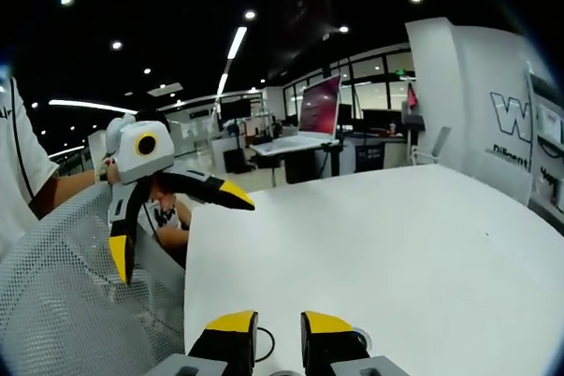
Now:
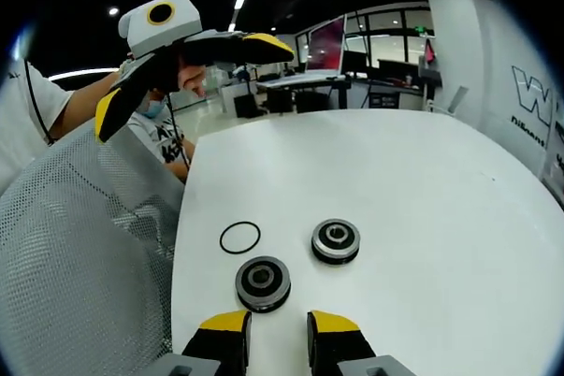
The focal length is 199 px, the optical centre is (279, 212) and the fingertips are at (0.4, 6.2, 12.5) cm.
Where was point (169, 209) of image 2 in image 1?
[169, 295]
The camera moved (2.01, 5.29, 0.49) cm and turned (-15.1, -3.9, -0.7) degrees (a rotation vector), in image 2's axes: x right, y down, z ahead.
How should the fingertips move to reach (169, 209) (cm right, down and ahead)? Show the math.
In image 1: (169, 295)
Lens distortion: too large to triangulate
Estimated depth: about 26.0 cm
Right of the camera: about -16.1 cm
Down from the camera: about -0.4 cm
From the fingertips = (right, down, depth) - fingertips = (-16.1, -0.4, 26.0) - (0.4, 6.2, 12.5) = (-16.5, -6.6, 13.5) cm
Between the fingers? no
